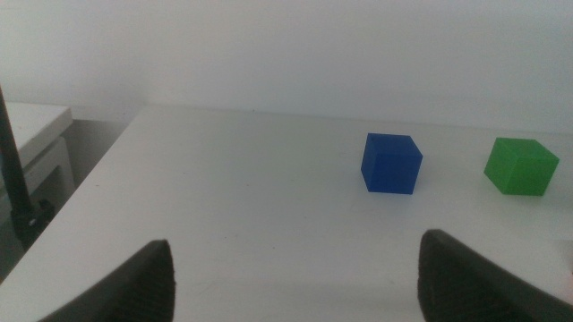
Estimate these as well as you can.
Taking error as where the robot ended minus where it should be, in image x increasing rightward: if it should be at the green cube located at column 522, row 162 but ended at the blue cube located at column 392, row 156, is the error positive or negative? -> negative
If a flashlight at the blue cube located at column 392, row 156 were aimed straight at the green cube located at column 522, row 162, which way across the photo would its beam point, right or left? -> right
